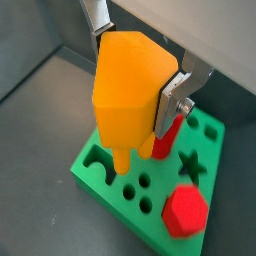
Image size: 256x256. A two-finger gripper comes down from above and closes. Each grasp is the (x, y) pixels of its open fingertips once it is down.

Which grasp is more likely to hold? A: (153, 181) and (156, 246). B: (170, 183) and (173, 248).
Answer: B

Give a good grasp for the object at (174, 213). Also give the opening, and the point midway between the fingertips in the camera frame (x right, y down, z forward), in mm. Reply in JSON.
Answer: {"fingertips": [[167, 185], [197, 246]], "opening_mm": 72, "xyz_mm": [85, 97, 232]}

